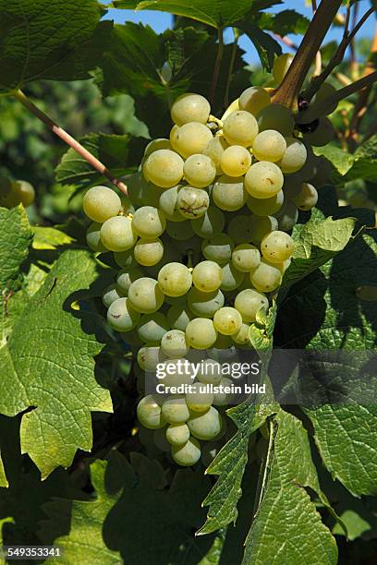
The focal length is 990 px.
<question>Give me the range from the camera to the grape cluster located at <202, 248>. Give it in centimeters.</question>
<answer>About 38.8 cm.</answer>
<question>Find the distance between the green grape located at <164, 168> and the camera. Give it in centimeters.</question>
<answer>About 37.7 cm.</answer>
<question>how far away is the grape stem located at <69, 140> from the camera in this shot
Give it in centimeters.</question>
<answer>About 43.8 cm.</answer>
